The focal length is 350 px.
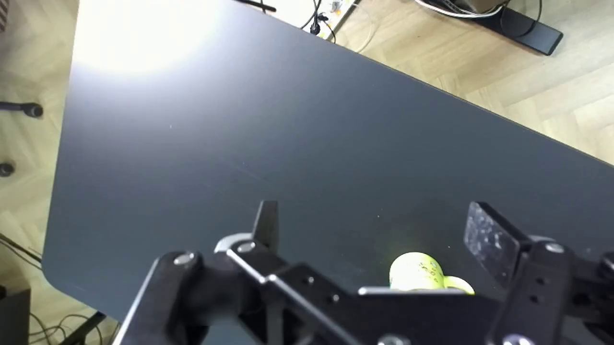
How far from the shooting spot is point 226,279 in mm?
111

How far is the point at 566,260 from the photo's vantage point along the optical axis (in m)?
0.109

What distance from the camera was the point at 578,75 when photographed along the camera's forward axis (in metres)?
1.131

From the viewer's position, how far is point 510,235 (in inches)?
4.99

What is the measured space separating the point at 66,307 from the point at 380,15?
2158mm

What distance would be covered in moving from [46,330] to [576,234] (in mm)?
2556

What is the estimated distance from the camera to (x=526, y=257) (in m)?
0.111

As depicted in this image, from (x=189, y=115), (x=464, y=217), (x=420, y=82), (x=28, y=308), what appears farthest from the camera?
(x=28, y=308)

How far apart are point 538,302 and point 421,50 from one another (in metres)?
1.254

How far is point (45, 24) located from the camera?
1477 millimetres

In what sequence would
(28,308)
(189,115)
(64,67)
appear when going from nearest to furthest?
(189,115) → (64,67) → (28,308)

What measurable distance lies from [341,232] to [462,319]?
0.507m

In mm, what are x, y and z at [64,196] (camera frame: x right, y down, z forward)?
(-476, 43, 685)

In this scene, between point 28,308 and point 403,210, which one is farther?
point 28,308

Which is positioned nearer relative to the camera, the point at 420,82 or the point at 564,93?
the point at 420,82

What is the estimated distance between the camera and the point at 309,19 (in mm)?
1244

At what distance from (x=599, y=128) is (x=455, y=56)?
1.736 feet

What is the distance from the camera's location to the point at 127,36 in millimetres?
562

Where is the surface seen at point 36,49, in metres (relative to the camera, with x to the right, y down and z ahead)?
(-1.173, -0.540, 1.518)

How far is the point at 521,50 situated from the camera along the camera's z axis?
1.143m

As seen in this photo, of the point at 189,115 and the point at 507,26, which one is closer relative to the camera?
the point at 189,115

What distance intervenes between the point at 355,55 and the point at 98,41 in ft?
1.374

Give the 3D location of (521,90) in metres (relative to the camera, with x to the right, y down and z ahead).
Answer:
(0.711, -0.279, 1.178)
